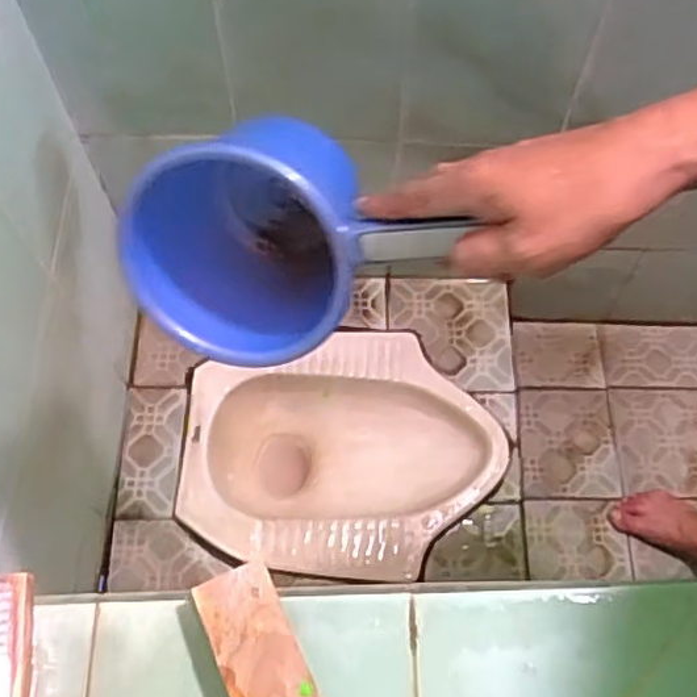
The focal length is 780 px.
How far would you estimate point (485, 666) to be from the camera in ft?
1.65

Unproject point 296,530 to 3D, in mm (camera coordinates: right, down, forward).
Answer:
(-74, 265, 1145)

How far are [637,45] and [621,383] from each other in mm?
753

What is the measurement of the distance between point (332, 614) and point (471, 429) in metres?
0.74

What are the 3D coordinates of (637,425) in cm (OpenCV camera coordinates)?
(52.8, 14.0, 140.4)

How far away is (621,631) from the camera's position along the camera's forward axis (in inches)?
19.90

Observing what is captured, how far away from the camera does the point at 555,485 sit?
1349mm

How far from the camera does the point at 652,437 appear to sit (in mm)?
1398

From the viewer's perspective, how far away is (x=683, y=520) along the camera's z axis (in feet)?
4.20

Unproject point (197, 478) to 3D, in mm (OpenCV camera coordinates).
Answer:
(-223, 193, 1179)

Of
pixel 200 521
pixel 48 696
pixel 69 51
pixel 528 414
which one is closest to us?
pixel 48 696

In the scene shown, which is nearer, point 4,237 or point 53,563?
point 4,237

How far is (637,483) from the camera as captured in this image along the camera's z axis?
1357 millimetres

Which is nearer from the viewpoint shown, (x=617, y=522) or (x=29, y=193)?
(x=29, y=193)

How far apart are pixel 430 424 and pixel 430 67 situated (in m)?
0.58

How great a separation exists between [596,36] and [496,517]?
26.98 inches

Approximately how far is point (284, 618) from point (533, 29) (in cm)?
67.3

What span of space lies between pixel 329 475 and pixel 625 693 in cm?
82.6

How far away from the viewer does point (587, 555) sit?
1.30 m

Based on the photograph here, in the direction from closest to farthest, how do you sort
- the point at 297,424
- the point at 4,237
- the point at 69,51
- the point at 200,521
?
1. the point at 4,237
2. the point at 69,51
3. the point at 200,521
4. the point at 297,424

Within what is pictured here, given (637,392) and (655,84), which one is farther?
(637,392)

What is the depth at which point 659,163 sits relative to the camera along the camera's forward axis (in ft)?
1.15

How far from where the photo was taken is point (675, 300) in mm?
1428
